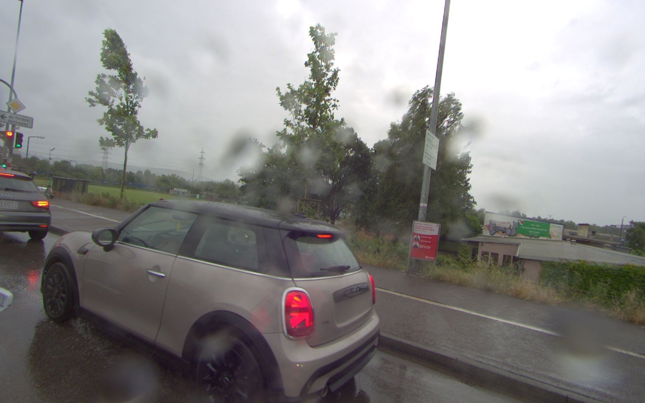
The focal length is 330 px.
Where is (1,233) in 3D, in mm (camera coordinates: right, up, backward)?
(-6212, -434, -6383)

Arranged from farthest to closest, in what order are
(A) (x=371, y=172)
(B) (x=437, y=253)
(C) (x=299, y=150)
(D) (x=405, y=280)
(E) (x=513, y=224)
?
(E) (x=513, y=224) → (A) (x=371, y=172) → (C) (x=299, y=150) → (B) (x=437, y=253) → (D) (x=405, y=280)

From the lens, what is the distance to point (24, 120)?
18.6m

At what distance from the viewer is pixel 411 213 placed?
3419cm

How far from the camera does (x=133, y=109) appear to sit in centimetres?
1762

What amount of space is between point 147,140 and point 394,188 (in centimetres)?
2421

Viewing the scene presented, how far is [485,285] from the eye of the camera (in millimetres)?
7285

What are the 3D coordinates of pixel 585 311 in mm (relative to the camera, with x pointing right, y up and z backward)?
(5035, -1863, -6386)

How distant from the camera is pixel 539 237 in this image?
48043 mm

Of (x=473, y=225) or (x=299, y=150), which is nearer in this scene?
(x=299, y=150)

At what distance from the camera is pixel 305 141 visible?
11.2 m

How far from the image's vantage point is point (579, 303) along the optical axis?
6676mm

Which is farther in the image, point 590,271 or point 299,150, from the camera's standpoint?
point 590,271

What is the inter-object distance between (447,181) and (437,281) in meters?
31.0

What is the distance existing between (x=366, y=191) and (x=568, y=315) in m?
39.6

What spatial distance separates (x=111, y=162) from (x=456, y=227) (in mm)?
43342

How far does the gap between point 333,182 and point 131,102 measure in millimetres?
27454

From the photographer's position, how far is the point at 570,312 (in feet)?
20.3

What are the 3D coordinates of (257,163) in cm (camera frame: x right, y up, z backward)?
(-888, 605, -4417)

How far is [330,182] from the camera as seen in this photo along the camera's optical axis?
47.1 meters

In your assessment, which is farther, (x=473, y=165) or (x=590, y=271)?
(x=473, y=165)

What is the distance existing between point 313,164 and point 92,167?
55.3 feet

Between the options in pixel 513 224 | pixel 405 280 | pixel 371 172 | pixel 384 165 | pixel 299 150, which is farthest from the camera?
pixel 513 224
